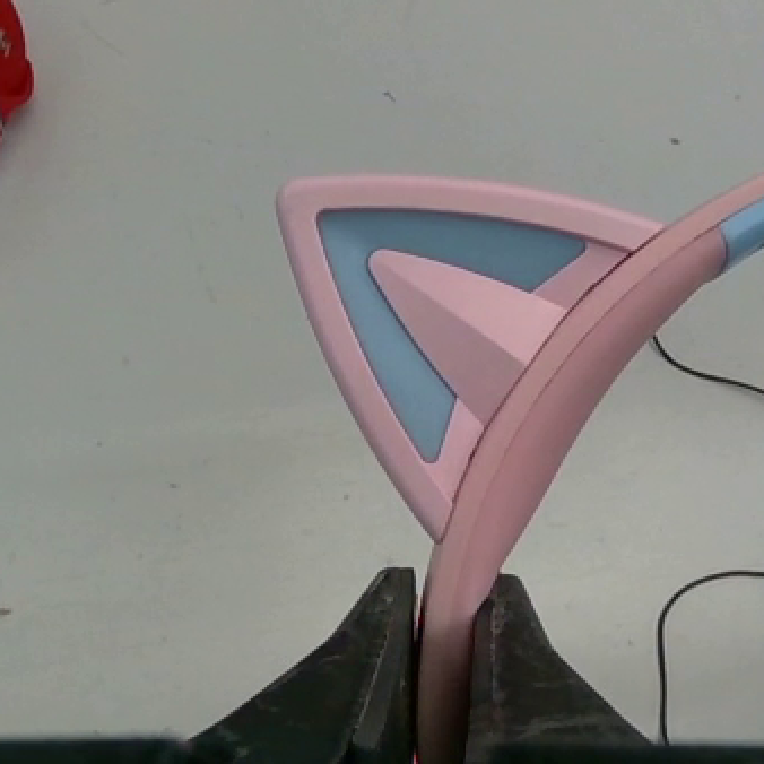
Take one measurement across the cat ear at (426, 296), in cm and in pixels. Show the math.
Physical size ≈ 4.1 cm
Edges: (280, 193), (525, 367)
Size in pixels = √((525 − 280)² + (367 − 193)²) = 301 px
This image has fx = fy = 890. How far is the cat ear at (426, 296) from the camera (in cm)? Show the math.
Depth = focal length × physical size ÷ size in pixels = 890 × 4.1 ÷ 301 = 12.1 cm
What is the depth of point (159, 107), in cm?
57.0
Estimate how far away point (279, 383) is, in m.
0.521
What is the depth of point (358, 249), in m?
0.121
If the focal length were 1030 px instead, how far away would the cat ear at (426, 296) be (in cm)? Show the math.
Depth = focal length × physical size ÷ size in pixels = 1030 × 4.1 ÷ 301 = 14.0 cm
